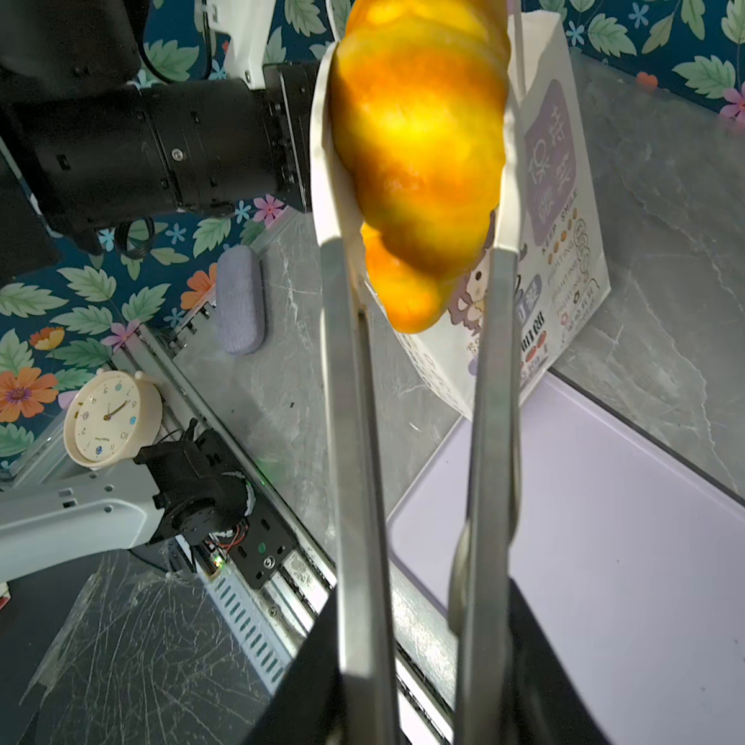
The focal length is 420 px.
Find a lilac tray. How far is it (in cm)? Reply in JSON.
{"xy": [694, 616], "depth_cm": 39.7}
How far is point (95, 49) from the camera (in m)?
0.160
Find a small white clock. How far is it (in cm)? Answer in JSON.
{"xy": [115, 412], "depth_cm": 57.4}
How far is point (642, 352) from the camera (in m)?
0.479
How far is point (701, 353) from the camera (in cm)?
46.6
